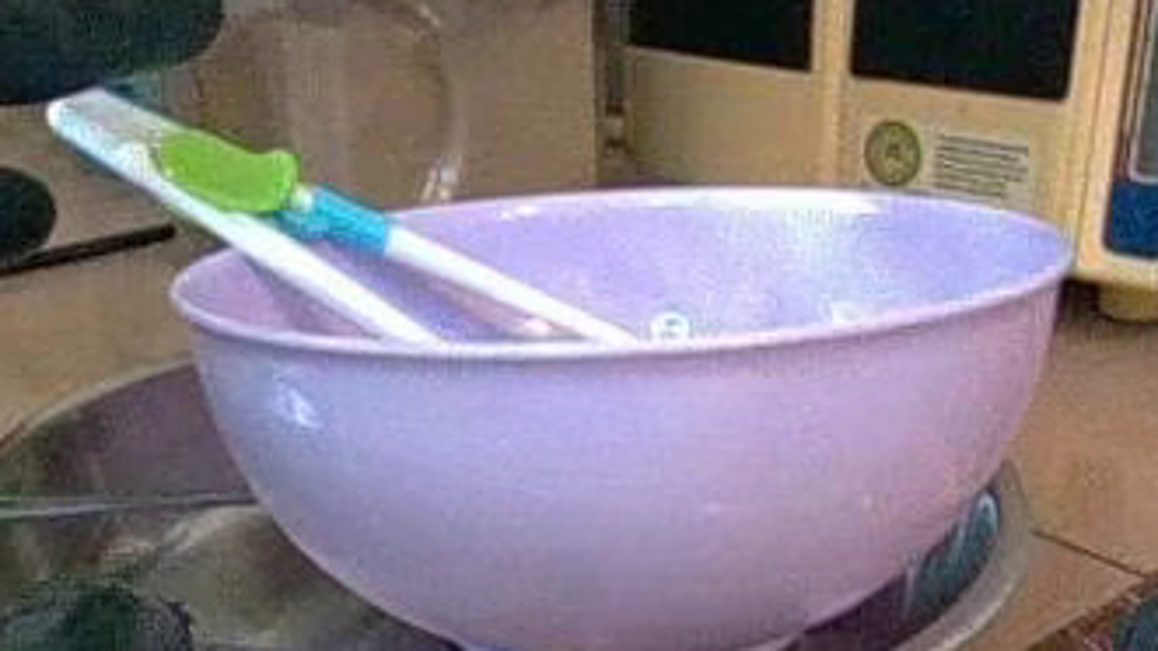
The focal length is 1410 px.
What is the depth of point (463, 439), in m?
0.182
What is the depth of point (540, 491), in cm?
18.7
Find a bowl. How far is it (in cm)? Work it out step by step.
Location: (589, 512)
Endpoints: (239, 466), (1027, 404)
Size in the image = √((1027 − 239)² + (466 − 404)²) = 790 px
Real size ≈ 11.6 cm
Distance from the camera = focal length × real size ÷ size in the image = 1410 × 11.6 ÷ 790 = 20.7 cm
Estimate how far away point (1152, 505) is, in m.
0.308
